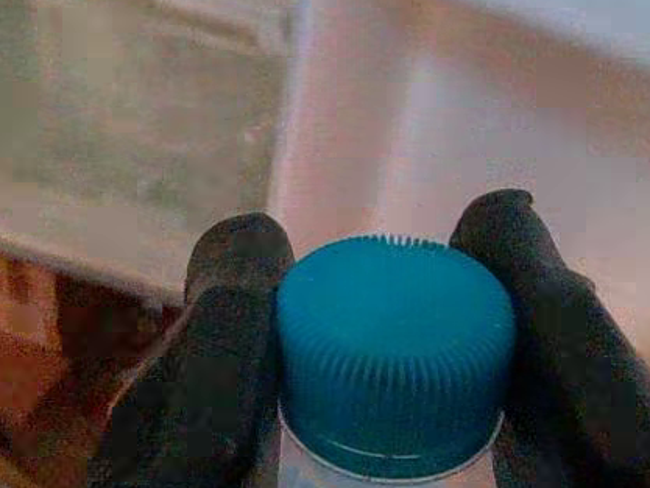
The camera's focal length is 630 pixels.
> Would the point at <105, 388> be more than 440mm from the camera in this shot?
Yes
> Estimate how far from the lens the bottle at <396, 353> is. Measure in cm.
Roughly 6.9cm
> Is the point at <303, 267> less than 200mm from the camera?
Yes
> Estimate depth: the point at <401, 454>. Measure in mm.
Roughly 73mm
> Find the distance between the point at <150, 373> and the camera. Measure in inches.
Roughly 2.6in
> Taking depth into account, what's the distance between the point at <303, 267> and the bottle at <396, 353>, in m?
Roughly 0.020m
